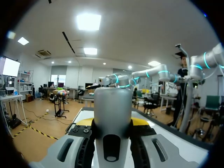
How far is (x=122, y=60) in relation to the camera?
4.102 meters

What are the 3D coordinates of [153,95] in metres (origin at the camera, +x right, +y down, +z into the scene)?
(1.695, 0.360, 2.836)

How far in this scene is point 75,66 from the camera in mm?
4613

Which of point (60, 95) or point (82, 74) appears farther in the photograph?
point (82, 74)

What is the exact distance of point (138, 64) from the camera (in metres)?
4.582

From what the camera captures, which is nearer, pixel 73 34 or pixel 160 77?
pixel 160 77

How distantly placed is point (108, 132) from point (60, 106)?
2.960 m

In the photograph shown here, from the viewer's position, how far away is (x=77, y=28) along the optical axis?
1.460 meters

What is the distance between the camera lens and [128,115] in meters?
0.083

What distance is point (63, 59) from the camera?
340.4cm

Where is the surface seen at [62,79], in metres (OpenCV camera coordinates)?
(-3.636, -0.473, 4.386)

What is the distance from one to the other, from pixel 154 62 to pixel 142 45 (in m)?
1.886

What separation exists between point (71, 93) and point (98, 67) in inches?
102.75

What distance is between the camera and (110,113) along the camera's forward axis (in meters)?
0.077

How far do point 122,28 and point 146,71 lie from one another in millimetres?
1633

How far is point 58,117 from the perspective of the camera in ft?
5.567

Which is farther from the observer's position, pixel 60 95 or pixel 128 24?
pixel 60 95
